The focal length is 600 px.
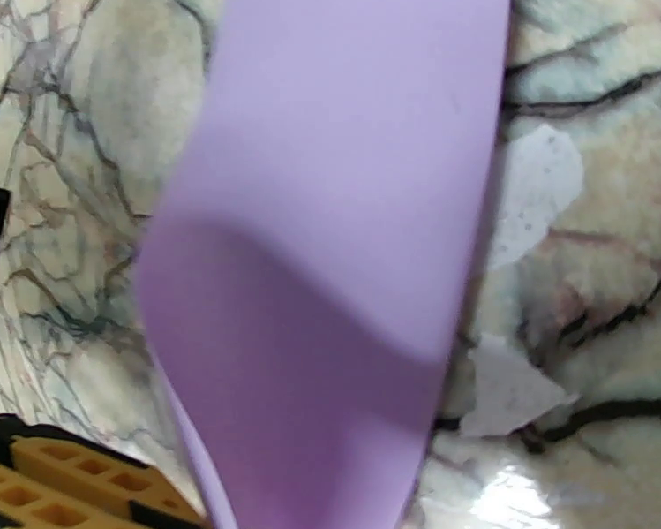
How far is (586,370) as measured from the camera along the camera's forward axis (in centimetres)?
9.5

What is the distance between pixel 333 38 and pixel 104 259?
14.9 cm

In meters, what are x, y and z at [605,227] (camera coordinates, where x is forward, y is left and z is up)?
(0.091, -0.047, 0.005)

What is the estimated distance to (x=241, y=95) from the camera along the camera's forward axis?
0.513 ft

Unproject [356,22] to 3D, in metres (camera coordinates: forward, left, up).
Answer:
(0.126, -0.007, 0.054)

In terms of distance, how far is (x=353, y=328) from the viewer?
132mm

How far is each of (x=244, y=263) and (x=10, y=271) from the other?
27.7cm

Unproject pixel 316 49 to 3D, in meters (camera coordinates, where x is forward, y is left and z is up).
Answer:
(0.136, 0.003, 0.051)

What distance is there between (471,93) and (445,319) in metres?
0.044

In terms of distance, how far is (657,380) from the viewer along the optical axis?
0.085 meters

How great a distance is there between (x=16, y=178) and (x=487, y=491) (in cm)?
33.5

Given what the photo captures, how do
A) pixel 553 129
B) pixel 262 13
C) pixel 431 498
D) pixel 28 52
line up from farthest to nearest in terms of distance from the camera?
1. pixel 28 52
2. pixel 262 13
3. pixel 431 498
4. pixel 553 129

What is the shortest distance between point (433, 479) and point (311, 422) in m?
0.035

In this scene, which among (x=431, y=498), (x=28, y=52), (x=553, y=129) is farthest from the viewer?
(x=28, y=52)

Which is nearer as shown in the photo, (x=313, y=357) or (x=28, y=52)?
(x=313, y=357)

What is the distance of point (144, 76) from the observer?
0.201 m

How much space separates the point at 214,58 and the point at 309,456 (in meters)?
0.114

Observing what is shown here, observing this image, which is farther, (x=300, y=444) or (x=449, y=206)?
(x=300, y=444)

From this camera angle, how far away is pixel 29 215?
0.315 metres

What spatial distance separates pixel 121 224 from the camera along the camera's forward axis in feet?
0.722

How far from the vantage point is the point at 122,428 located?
23.5 cm

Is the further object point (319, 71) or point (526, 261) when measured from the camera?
point (319, 71)

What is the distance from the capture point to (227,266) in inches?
6.31
